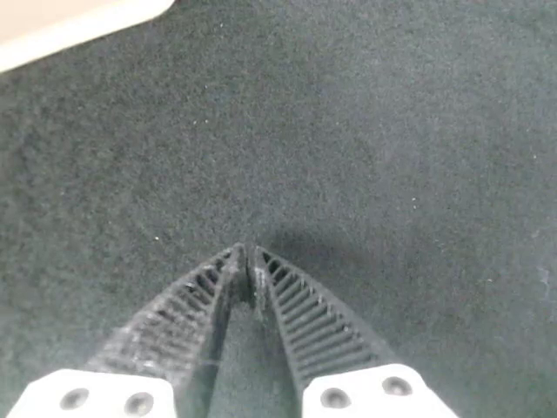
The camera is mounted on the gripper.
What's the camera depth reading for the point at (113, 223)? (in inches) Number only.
5.2
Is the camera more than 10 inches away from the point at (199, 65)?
No
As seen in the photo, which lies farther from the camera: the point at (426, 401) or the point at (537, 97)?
point at (537, 97)
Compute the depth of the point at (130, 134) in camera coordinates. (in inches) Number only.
5.5
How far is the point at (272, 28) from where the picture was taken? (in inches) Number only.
6.0
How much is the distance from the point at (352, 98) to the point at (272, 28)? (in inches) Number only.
1.6
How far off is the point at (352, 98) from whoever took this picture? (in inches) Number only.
5.9
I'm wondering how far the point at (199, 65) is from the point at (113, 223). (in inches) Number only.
2.5
